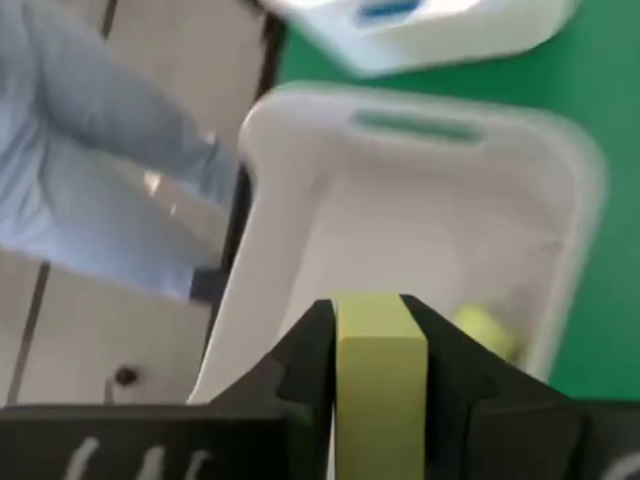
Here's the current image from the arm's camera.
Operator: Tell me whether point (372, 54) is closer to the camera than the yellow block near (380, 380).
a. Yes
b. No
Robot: b
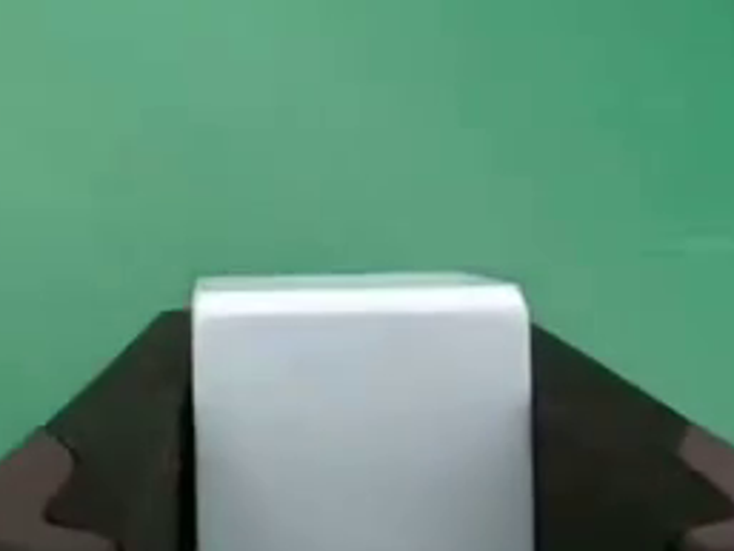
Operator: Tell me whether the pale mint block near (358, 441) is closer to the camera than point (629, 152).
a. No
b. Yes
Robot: b
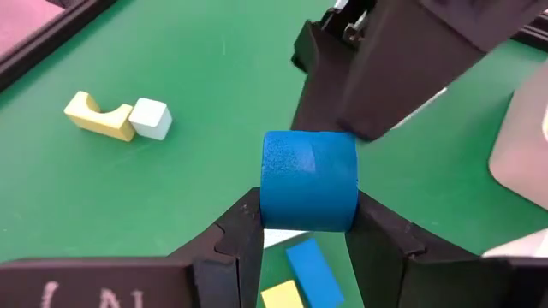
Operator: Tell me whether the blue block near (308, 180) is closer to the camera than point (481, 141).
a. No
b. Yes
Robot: b
